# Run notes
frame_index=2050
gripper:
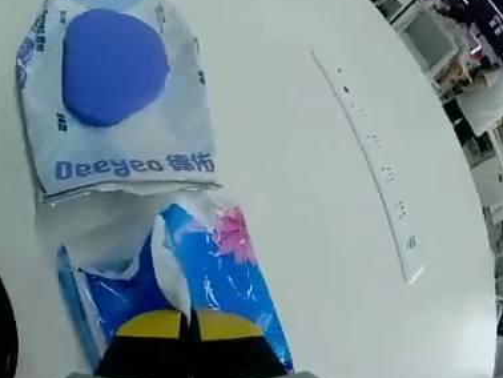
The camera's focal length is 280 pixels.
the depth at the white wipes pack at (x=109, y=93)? 14.8 centimeters
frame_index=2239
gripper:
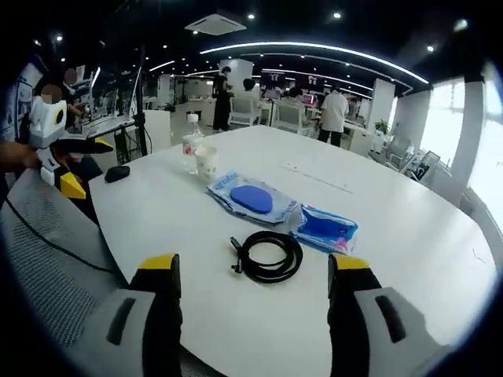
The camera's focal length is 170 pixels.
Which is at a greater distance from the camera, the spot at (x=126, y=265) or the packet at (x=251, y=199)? the packet at (x=251, y=199)
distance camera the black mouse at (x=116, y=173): 39.6 centimeters
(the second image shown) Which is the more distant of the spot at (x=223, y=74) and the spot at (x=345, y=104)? the spot at (x=223, y=74)
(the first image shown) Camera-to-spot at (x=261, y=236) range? 18.4 centimeters
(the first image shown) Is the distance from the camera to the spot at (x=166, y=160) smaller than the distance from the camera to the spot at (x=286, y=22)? yes
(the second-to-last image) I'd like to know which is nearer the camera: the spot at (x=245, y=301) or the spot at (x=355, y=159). the spot at (x=245, y=301)
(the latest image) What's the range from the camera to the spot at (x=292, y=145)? 84.0 centimeters
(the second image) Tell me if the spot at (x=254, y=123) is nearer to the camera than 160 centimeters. no
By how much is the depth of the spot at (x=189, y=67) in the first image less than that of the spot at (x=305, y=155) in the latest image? 55.1 centimeters
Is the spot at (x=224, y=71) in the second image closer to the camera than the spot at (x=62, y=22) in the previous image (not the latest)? no
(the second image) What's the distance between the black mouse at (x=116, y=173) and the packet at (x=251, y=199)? 44.2 centimeters
